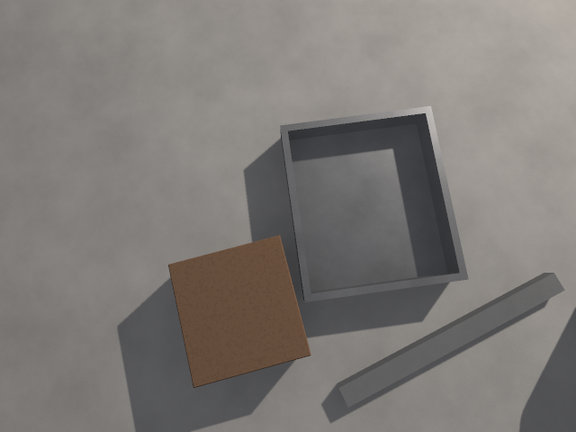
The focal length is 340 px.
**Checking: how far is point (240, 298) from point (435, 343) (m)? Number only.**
0.16

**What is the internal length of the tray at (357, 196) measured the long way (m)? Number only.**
0.14

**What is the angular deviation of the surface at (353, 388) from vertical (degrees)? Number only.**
90

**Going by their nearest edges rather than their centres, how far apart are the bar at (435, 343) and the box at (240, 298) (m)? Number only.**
0.04

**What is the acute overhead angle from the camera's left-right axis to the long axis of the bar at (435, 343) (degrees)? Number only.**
26

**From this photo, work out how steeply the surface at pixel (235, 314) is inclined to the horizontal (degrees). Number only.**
0

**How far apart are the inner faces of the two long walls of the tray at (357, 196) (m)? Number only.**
0.12

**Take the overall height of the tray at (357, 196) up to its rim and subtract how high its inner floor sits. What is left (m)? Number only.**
0.02

